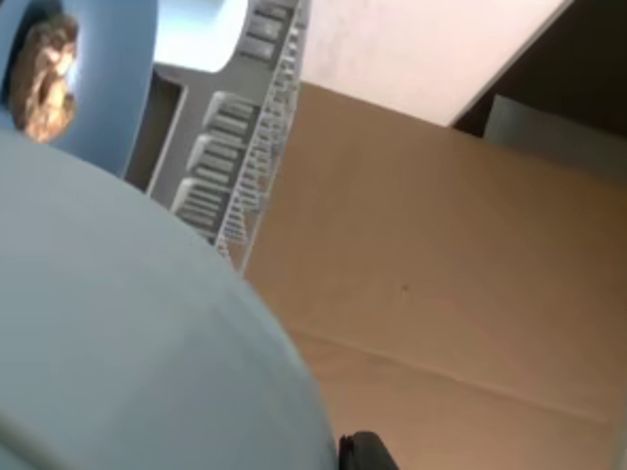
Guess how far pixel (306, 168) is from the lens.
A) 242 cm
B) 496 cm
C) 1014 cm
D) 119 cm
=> D
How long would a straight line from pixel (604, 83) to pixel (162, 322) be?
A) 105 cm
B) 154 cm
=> A
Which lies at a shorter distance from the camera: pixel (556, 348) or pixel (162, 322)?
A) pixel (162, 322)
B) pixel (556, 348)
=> A
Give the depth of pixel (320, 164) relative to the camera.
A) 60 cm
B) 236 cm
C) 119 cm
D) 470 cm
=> C
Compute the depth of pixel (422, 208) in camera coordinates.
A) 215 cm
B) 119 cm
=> B
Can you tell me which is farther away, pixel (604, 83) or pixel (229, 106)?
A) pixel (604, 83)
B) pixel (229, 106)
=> A
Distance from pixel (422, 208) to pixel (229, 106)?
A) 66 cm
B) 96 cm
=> A
